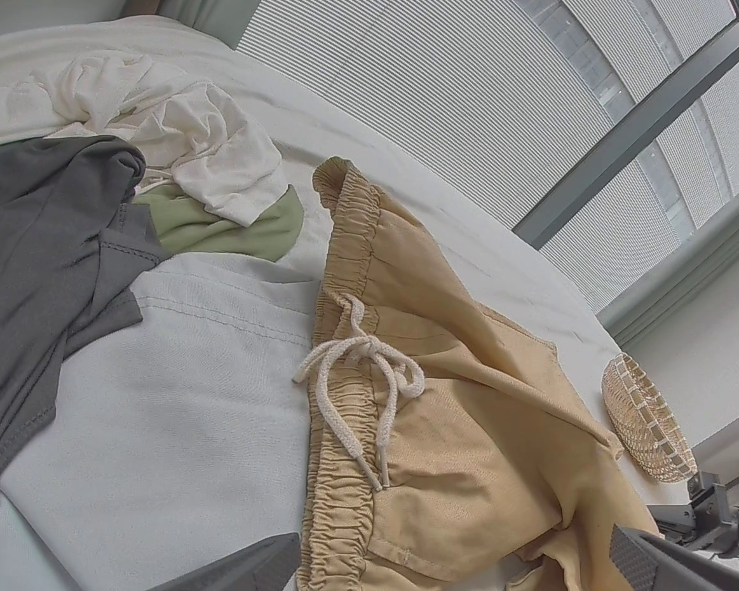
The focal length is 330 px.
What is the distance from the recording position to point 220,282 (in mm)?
204

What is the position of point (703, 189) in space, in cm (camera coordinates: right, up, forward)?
(161.2, 66.1, 114.0)

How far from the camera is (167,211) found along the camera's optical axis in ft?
0.738

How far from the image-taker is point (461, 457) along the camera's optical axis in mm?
167

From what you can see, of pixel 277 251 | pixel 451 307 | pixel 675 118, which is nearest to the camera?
pixel 451 307

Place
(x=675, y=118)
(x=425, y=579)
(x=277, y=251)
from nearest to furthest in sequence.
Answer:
(x=425, y=579), (x=277, y=251), (x=675, y=118)

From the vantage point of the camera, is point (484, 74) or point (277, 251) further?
point (484, 74)

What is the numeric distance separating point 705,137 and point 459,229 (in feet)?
4.887

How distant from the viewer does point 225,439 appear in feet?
0.460

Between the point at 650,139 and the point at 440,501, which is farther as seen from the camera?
the point at 650,139

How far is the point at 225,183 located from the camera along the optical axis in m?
0.268

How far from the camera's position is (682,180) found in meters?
1.135

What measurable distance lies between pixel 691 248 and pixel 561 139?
93.8 centimetres

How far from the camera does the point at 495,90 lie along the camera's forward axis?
110.4 cm

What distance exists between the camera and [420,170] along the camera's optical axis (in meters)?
0.970

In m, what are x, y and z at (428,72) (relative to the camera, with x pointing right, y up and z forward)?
(0.164, 0.785, 1.066)

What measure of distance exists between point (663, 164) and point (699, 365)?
3.770ft

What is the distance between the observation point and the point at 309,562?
0.381 feet

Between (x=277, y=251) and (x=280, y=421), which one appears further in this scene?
(x=277, y=251)

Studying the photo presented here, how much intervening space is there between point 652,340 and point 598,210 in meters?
1.003

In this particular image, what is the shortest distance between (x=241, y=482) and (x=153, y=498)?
0.132ft

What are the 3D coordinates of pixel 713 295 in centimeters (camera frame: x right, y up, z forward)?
(200.6, 13.1, 131.6)

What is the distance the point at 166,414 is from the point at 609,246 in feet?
5.870
